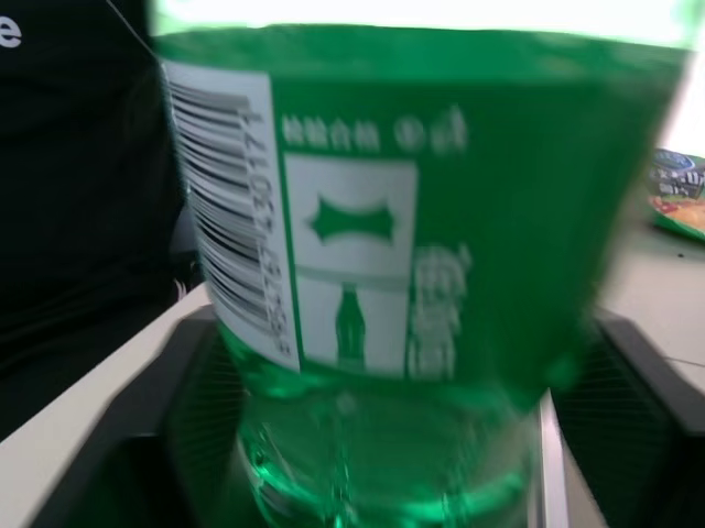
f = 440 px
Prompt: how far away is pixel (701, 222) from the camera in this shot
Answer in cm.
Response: ~36.1 cm

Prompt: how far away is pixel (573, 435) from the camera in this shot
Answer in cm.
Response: ~7.7 cm

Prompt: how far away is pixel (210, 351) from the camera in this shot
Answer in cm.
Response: ~7.0 cm

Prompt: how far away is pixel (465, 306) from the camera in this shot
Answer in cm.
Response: ~6.0 cm

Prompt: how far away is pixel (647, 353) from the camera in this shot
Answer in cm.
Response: ~6.8 cm

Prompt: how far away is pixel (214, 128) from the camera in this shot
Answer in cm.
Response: ~5.5 cm

